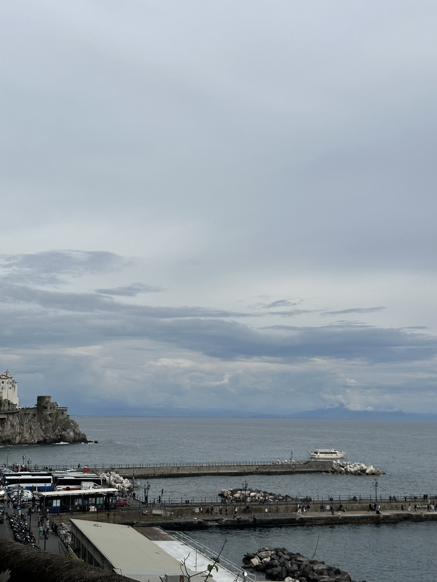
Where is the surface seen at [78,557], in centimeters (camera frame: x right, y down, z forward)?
(-932, 1779, 3884)

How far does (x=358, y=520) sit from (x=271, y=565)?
85.6 feet

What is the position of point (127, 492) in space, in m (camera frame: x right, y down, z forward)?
(-12.44, 27.66, 79.81)

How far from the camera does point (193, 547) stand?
44.7 m

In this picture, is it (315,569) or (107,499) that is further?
(107,499)

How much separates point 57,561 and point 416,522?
234 feet

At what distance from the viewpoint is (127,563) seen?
108 feet

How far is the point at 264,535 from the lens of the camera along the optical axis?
2328 inches

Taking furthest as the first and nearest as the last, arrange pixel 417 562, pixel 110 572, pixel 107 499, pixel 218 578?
pixel 107 499
pixel 417 562
pixel 218 578
pixel 110 572

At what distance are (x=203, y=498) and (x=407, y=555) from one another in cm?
3211

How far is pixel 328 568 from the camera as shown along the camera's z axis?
43812 millimetres

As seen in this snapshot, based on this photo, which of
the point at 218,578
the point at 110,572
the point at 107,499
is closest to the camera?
the point at 110,572

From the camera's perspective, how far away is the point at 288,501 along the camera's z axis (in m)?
74.3

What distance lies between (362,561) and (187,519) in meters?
18.7

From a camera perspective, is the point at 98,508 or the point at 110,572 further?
the point at 98,508

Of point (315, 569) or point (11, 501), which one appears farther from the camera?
point (11, 501)

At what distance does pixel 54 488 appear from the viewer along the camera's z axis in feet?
229

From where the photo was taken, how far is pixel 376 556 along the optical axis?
53719 mm

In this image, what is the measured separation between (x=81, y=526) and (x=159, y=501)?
27.4 metres

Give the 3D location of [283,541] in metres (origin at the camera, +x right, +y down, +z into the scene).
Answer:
(6.36, 24.53, 56.84)

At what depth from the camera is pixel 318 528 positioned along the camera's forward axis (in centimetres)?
6362

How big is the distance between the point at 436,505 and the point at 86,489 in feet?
141

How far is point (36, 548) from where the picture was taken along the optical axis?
759 cm
